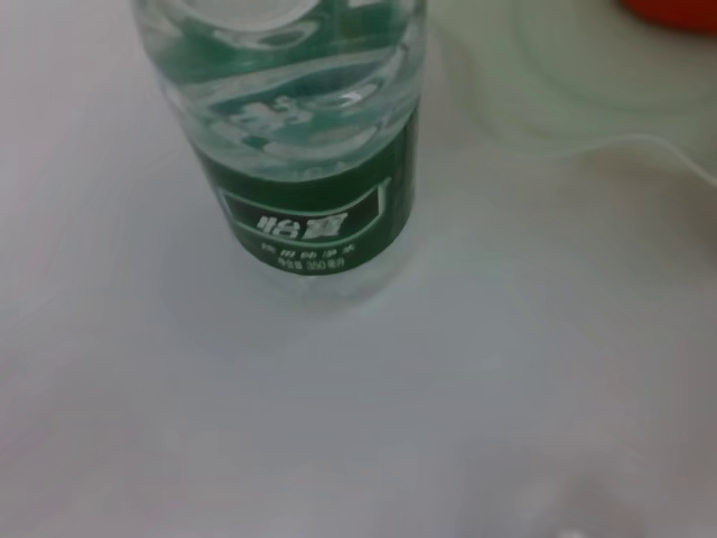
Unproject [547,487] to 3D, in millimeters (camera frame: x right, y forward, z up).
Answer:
(53, 199, -63)

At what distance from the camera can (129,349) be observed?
21.9cm

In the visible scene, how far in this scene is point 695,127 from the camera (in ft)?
0.803

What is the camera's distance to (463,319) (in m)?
0.220

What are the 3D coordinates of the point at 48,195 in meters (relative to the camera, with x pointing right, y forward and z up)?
(-0.113, 0.243, 0.027)

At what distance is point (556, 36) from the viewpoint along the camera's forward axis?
0.863 feet

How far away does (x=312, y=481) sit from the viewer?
20.2cm

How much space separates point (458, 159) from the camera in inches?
9.59

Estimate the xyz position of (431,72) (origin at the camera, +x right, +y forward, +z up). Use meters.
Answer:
(0.025, 0.259, 0.075)

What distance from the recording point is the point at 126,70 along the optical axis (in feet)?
0.867

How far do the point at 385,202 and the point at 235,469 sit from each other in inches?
3.67

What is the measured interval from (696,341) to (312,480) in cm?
12.7

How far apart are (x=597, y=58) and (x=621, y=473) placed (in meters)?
0.151

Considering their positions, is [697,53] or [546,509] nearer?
[546,509]

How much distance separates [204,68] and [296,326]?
0.354 feet

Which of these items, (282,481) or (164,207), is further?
(164,207)

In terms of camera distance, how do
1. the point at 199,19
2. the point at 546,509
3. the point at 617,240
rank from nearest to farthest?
the point at 199,19 → the point at 546,509 → the point at 617,240

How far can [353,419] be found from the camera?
20.8 cm

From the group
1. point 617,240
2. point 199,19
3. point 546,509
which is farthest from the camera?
point 617,240

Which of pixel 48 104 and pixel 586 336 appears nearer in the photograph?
pixel 586 336

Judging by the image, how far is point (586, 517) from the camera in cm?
19.5

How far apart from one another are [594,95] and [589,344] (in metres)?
0.096

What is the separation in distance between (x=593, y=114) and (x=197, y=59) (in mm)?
167
